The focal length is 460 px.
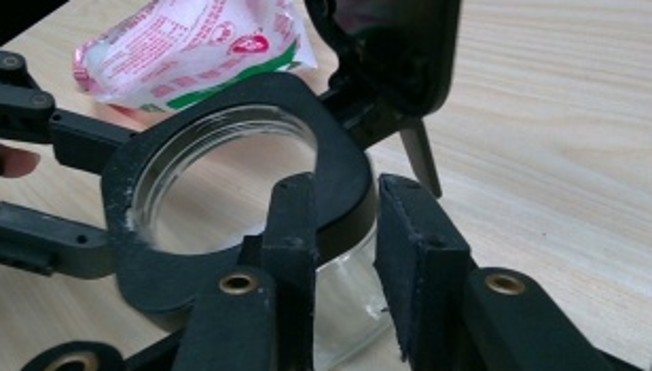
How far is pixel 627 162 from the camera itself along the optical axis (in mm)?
200

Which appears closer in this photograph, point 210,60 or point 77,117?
point 77,117

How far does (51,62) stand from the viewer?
39.2cm

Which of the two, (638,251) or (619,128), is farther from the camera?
(619,128)

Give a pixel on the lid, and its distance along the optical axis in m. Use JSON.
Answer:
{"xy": [384, 3], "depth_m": 0.098}

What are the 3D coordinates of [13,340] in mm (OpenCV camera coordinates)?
(-150, 74, 213)

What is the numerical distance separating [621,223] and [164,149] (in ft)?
0.568

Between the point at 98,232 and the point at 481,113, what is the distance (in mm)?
185

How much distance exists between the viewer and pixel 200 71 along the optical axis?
0.240 m

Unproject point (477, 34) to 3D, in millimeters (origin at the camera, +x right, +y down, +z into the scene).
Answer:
(90, -90, 278)

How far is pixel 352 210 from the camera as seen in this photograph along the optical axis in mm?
96

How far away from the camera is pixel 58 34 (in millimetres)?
425

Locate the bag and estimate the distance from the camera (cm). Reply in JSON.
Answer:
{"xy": [187, 34], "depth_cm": 29.0}

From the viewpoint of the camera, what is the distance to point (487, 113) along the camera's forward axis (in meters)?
0.235

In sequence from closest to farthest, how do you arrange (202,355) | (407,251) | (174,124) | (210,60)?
(202,355) < (407,251) < (174,124) < (210,60)

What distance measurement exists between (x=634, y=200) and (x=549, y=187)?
3.1 cm

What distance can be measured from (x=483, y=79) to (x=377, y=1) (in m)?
0.169

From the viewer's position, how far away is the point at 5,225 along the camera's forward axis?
0.134 metres

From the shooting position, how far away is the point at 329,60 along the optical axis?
0.295 m
